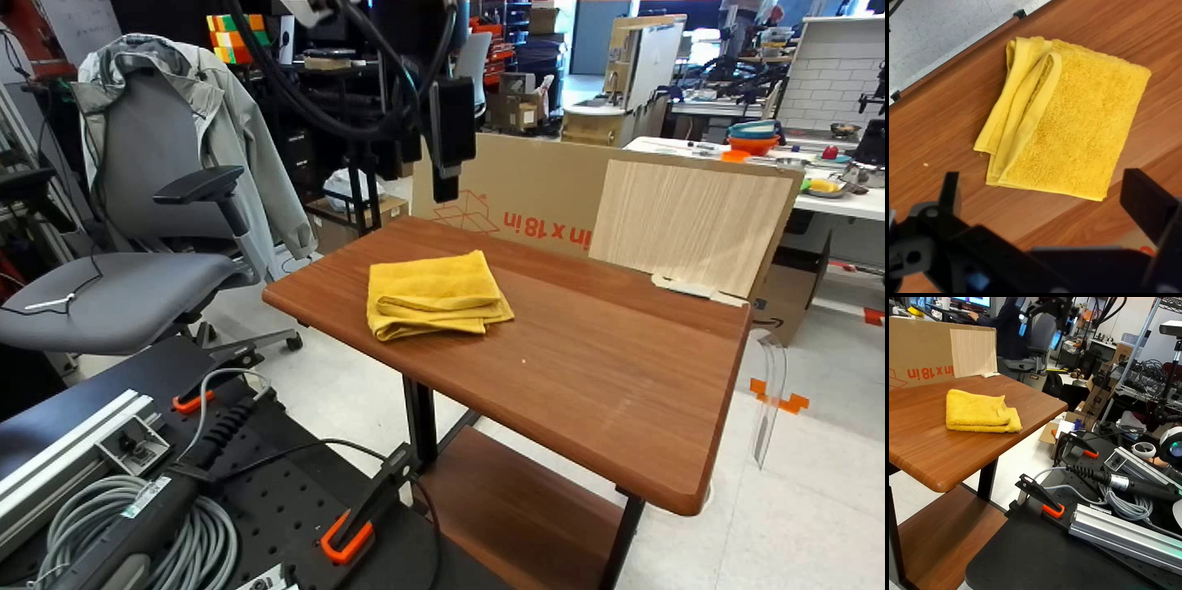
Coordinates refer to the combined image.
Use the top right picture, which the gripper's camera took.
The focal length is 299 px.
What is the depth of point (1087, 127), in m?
0.376
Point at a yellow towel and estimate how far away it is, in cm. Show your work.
Location: (1076, 126)
Endpoints: (1035, 190), (1083, 47)
Size in the image = sqrt((1083 - 1035)^2 + (190 - 47)^2) = 151 px
Physical size ≈ 18.4 cm
Distance from the camera = focal length * physical size / size in the image = 299 * 18.4 / 151 = 36.4 cm
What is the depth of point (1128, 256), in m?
0.092
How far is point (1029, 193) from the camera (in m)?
0.423
